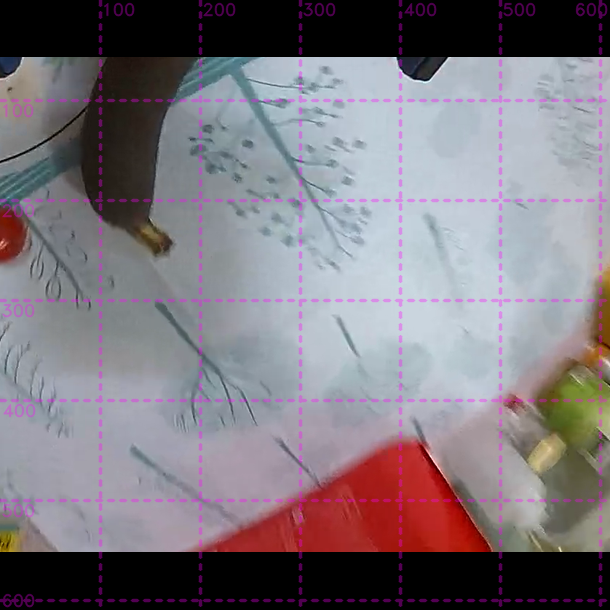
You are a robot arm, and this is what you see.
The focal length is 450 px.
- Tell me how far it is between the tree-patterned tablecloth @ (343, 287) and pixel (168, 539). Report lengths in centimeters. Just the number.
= 28.7
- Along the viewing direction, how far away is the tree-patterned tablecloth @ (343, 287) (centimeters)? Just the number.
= 27.1
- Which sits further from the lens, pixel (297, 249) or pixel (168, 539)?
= pixel (168, 539)
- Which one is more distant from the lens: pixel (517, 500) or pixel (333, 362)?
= pixel (517, 500)
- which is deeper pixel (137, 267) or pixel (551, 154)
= pixel (551, 154)
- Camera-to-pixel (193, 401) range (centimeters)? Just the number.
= 28.0
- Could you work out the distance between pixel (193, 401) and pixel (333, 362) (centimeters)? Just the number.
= 9.5
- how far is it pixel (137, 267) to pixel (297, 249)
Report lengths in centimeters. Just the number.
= 8.7
